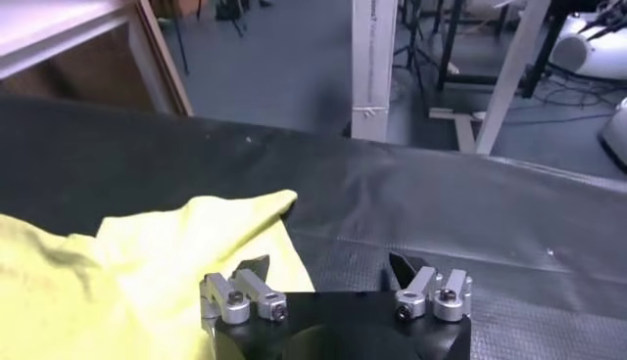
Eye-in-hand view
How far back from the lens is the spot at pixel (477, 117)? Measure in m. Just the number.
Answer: 1.68
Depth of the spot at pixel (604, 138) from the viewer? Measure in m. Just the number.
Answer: 1.49
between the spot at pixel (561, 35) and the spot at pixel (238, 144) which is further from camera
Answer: spot at pixel (561, 35)
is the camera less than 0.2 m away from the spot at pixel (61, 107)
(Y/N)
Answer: N
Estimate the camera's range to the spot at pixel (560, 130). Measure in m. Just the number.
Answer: 1.65
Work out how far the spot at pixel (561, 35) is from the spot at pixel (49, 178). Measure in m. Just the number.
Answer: 2.65
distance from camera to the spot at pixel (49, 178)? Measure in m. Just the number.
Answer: 0.32
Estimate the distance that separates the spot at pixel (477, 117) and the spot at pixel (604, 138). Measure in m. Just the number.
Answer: 0.55
